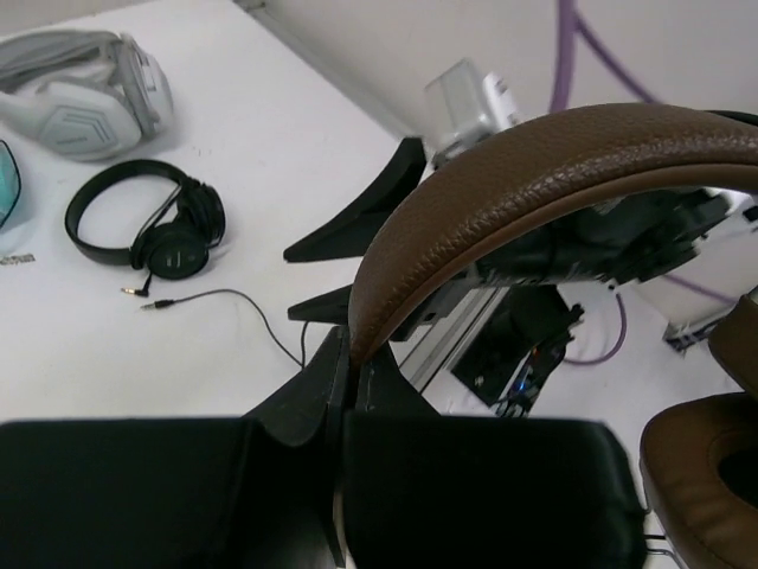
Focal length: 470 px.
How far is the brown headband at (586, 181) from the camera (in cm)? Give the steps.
Physical span ≈ 8.5 cm
Opposite edges: (355, 281), (729, 120)
Apparent span = sqrt((729 - 355)^2 + (281 - 120)^2) = 407 px
Depth = focal length * physical span / apparent span = 470 * 8.5 / 407 = 9.8 cm
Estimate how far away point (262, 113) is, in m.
0.723
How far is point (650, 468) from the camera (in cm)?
17.9
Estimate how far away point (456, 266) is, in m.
0.098
